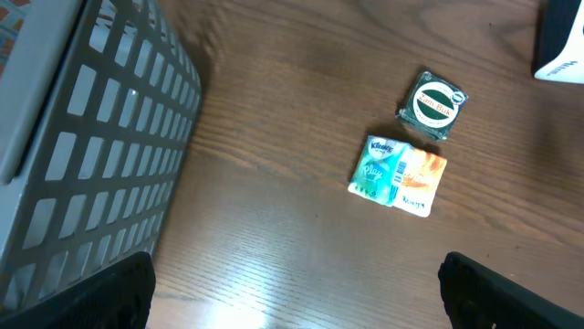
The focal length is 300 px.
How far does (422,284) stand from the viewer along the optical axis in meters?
0.37

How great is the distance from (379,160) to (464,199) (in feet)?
0.44

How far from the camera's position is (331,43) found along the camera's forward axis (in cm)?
38.9

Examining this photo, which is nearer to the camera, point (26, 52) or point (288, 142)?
point (26, 52)

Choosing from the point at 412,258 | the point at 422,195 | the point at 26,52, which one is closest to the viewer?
the point at 26,52

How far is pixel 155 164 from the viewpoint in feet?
0.94

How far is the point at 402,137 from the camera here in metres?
0.38

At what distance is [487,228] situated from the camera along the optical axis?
14.78 inches

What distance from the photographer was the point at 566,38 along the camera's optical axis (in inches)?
13.00

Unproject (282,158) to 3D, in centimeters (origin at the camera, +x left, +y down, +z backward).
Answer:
(1.6, -0.8, -38.4)

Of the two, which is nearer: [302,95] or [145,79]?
[145,79]

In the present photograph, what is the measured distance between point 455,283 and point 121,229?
0.841 ft

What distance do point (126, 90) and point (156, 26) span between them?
55 millimetres

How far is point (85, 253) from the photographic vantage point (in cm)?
20.3

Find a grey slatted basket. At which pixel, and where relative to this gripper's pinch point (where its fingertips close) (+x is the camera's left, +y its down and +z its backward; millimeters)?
(82, 137), offset (120, -49, -72)

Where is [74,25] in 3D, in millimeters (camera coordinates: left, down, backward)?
(105, -66, -139)

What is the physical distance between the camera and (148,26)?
20.4 cm

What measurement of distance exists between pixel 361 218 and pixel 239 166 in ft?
0.56
